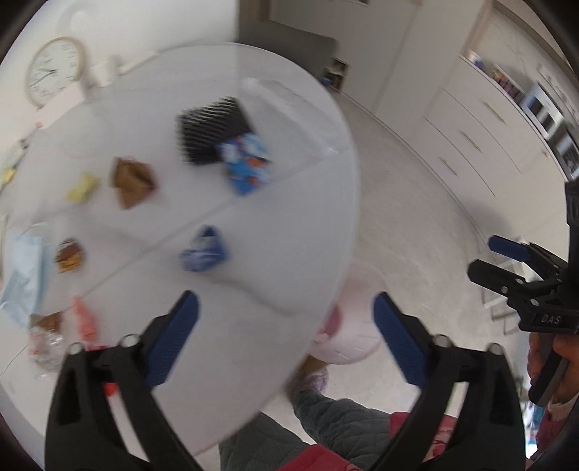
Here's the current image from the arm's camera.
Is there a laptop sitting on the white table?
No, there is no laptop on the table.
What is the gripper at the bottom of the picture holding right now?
Nothing
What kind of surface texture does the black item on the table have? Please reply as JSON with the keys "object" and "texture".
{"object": "black item on the table", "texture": "ridged"}
Along the viewing direction, how far away is the bin at (347, 333)? Measure in centimeters. Digits only.
58.9
Is the blue-white packet at (246, 163) less than 20 centimeters from the camera?
No.
Judging from the image, how far is the blue-white packet at (246, 163) from the blue wrapper at (204, 249)? Measure in centimeters. Digits only.
11.2
